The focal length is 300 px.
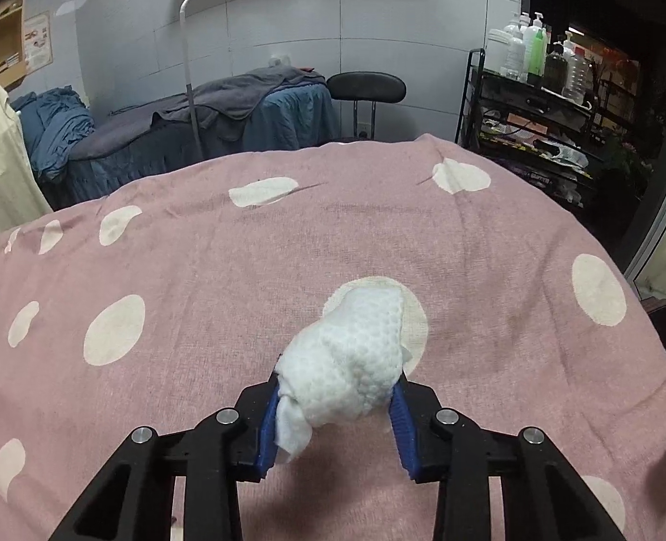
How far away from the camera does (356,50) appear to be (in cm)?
99.6

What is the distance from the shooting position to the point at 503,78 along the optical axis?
54.8 cm

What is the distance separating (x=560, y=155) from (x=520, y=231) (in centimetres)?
54.0

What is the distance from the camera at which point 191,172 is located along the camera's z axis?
0.333 metres

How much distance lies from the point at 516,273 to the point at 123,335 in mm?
295

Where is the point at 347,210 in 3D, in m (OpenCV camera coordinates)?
(0.012, -0.049, 0.237)

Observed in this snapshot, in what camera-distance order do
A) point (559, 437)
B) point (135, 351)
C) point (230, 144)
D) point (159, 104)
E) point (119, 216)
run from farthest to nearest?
point (159, 104), point (230, 144), point (119, 216), point (135, 351), point (559, 437)

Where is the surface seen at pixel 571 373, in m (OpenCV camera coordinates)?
(0.169, 0.070, 0.149)

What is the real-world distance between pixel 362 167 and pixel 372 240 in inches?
4.57

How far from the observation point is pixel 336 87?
1041 millimetres

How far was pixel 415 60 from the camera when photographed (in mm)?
947

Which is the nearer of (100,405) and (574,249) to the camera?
(100,405)

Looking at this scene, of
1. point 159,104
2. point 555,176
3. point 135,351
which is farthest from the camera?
point 159,104

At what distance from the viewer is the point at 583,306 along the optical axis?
162 millimetres

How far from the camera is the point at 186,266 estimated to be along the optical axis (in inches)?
8.52

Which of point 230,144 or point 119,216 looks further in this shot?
point 230,144

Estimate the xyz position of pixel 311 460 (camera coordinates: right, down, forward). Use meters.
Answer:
(-0.011, 0.090, 0.119)

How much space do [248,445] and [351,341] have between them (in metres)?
0.049

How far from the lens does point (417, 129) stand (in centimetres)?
114.5

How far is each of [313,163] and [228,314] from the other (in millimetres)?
205

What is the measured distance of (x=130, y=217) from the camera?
29.4 centimetres

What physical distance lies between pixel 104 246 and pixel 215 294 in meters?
0.206

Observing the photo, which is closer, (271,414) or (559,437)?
(271,414)
